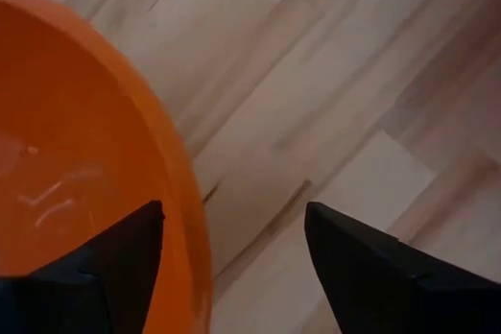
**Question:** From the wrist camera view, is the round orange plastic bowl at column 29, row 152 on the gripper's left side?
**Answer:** yes

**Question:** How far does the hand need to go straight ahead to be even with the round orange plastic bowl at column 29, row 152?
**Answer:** approximately 8 cm

